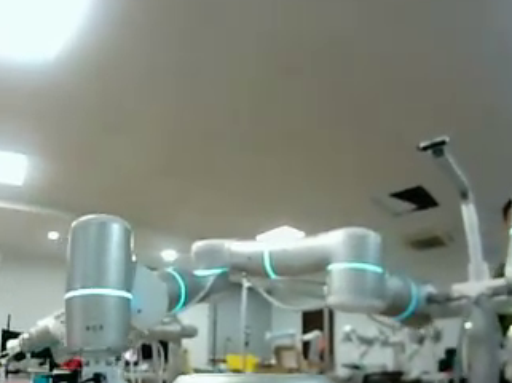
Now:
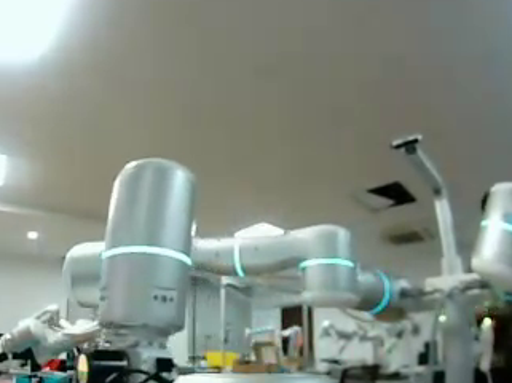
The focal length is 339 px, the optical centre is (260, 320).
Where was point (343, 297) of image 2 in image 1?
[369, 302]
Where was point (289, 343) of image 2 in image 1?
[310, 348]
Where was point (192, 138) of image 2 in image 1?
[214, 139]
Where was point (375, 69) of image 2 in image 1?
[398, 71]
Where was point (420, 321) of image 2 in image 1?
[442, 327]
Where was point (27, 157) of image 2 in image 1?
[47, 157]
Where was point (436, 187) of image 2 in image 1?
[463, 190]
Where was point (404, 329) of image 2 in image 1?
[426, 335]
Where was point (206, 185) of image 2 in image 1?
[228, 188]
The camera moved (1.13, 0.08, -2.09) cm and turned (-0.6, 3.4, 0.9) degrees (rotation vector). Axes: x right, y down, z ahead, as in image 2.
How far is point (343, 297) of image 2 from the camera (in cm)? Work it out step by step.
Match in image 1: (369, 302)
Lens distortion: small
Corrected for the turn = (369, 302) rotated by (0.6, -3.4, -0.9) degrees = (347, 297)
Disparity in x = 347 - 343 = 4 px, too small to triangulate
Depth: about 73.5 cm
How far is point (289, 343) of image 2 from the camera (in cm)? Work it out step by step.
Match in image 1: (310, 348)
Lens distortion: small
Corrected for the turn = (310, 348) rotated by (0.6, -3.4, -0.9) degrees = (290, 344)
Disparity in x = 290 - 289 = 1 px, too small to triangulate
Depth: about 576.5 cm
